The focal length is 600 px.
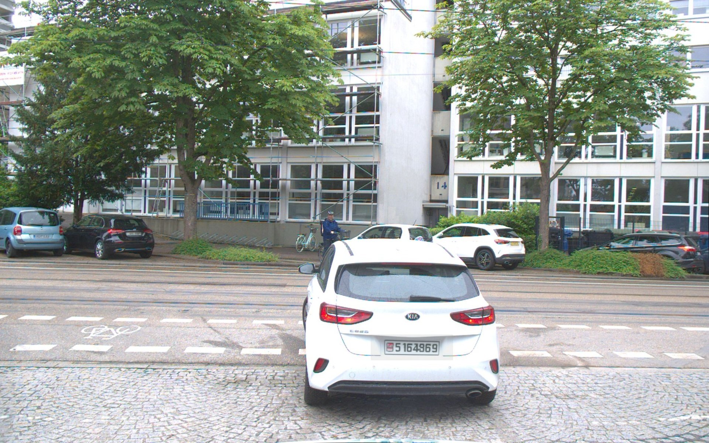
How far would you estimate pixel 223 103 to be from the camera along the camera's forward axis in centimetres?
2198

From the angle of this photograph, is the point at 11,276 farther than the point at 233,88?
No

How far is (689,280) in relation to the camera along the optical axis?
63.4 feet

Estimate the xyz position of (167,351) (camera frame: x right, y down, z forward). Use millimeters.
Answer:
(-2386, 1579, 7384)

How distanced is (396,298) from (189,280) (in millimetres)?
10431

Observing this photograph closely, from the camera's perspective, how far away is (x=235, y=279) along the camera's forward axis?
48.4 feet

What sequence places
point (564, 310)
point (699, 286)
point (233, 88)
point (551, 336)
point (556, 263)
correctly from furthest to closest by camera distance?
point (233, 88) > point (556, 263) > point (699, 286) > point (564, 310) > point (551, 336)

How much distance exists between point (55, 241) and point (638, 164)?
2871 centimetres

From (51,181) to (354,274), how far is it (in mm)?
23666

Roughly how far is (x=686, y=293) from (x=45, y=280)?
15229 mm

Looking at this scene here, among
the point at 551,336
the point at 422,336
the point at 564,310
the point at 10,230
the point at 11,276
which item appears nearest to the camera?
the point at 422,336

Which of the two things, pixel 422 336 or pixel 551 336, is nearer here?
pixel 422 336

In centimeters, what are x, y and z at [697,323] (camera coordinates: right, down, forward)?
(571, 171, 1010)

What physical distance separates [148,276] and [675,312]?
11857 mm

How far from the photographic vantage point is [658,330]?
9.45 meters

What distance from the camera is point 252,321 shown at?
9.29m

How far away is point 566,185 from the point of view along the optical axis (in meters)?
39.0

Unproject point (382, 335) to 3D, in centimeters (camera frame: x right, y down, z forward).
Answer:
(18, 91, 488)

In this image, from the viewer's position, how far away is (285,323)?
927cm

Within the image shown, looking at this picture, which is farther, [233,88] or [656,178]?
[656,178]

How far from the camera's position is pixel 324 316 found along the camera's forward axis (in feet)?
16.8

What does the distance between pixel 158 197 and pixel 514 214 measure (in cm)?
1922

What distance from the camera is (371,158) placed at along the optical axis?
1159 inches
